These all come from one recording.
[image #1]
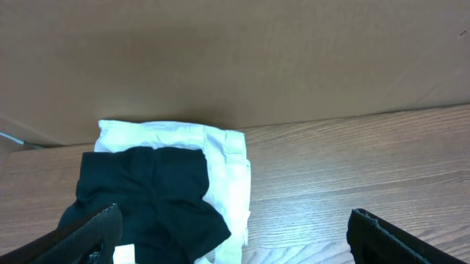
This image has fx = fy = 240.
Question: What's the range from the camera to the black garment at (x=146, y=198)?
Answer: roughly 365 millimetres

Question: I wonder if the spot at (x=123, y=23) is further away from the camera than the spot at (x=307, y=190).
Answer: no

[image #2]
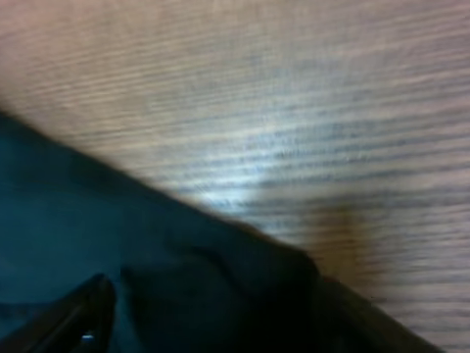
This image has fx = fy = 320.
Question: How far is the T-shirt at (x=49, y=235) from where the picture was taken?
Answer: roughly 126 millimetres

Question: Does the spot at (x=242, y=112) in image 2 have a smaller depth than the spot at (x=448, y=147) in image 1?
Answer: yes

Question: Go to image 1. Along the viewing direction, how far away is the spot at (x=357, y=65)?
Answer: roughly 379 millimetres

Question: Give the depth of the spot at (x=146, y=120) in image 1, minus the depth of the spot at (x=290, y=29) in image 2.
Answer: 335 millimetres

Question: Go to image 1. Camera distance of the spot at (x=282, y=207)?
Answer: roughly 469 millimetres

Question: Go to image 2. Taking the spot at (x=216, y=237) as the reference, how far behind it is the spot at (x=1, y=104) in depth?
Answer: roughly 26 millimetres

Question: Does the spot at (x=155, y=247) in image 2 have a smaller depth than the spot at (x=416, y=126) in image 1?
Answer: yes

